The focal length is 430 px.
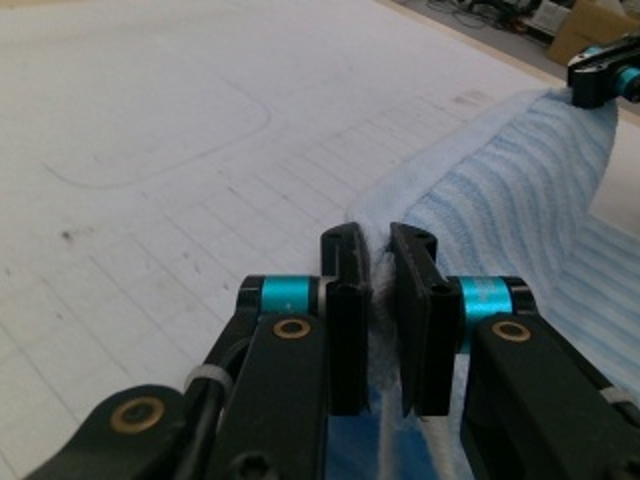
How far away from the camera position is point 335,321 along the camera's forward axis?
0.080 metres

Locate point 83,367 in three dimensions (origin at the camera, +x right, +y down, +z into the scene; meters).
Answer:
(-0.084, 0.045, 0.154)

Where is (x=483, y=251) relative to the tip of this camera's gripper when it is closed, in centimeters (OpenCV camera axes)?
(5.1, -0.2, 5.7)

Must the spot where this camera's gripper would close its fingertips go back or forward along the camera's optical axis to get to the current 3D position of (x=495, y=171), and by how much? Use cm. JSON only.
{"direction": "forward", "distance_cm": 7.0}

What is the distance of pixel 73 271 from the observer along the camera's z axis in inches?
7.13

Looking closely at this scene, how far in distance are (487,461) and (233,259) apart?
155mm

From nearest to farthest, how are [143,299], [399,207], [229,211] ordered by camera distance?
[399,207] < [143,299] < [229,211]

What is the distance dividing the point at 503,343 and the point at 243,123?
0.839 feet

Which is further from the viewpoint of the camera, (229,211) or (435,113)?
(435,113)

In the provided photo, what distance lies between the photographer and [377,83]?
1.283 feet

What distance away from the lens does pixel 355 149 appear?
0.985 feet

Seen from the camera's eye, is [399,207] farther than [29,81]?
No

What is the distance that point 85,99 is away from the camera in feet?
0.886

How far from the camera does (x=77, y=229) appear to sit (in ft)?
0.647

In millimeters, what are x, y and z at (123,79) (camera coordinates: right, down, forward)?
(-135, -110, 297)

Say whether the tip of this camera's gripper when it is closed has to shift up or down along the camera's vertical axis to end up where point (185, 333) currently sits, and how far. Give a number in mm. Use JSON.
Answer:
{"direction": "down", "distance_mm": 30}

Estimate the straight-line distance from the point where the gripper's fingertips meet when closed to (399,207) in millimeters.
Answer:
38

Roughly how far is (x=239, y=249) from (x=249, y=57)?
0.744 feet

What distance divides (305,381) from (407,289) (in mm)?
35

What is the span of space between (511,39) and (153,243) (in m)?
3.318

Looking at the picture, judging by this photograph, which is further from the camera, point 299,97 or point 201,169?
point 299,97

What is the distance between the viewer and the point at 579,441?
1.86 inches

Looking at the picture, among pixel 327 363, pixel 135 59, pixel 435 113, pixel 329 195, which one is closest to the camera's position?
pixel 327 363

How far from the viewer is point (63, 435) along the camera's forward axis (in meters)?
0.138

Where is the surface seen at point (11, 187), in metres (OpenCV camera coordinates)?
(-0.146, -0.025, 0.206)

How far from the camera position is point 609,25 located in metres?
2.355

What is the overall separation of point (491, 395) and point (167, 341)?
0.135 meters
